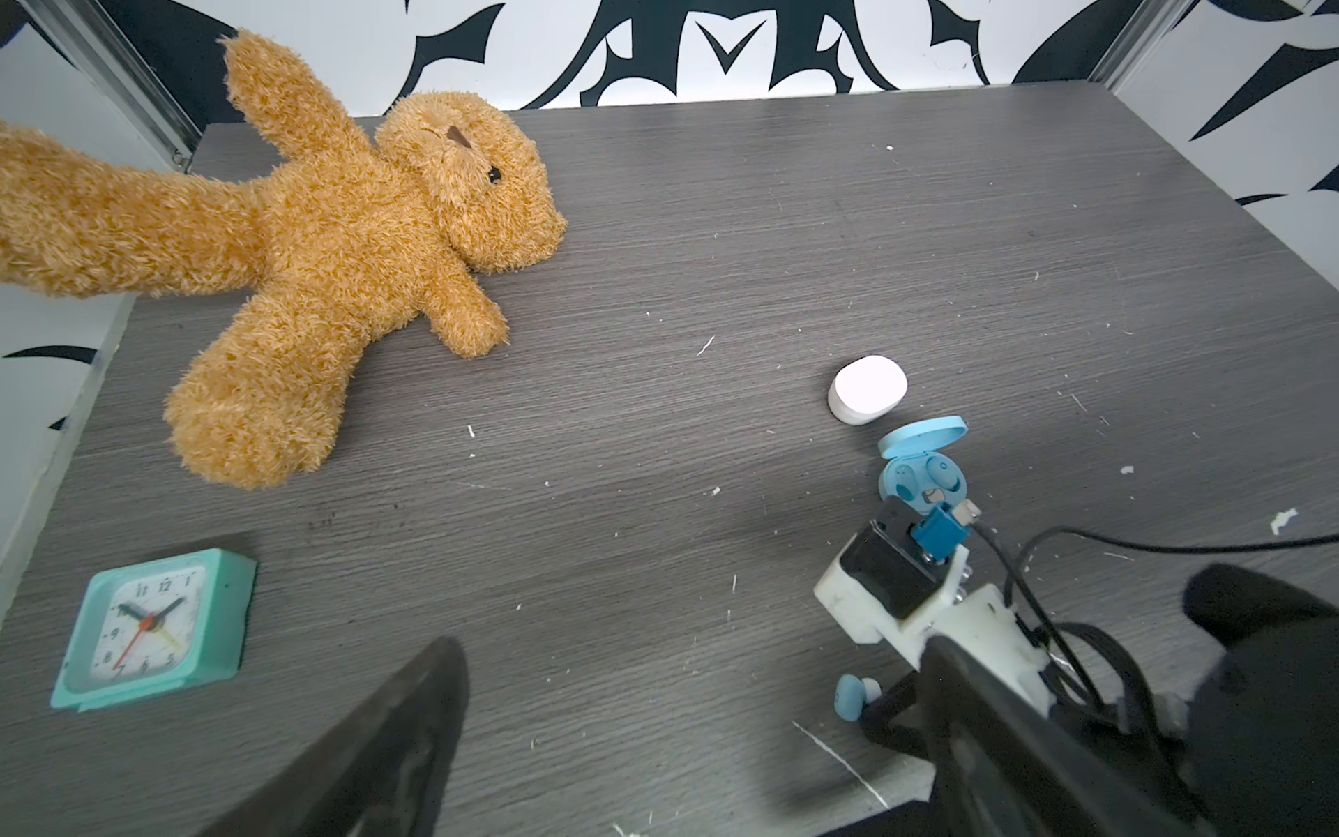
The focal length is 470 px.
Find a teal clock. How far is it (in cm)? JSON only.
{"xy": [160, 626], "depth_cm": 23.9}
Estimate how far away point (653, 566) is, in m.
0.299
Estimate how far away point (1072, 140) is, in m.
0.601
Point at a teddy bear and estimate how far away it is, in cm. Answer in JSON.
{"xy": [356, 236], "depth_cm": 31.1}
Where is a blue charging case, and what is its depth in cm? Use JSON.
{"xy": [918, 469], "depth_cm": 32.8}
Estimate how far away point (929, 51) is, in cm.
63.3
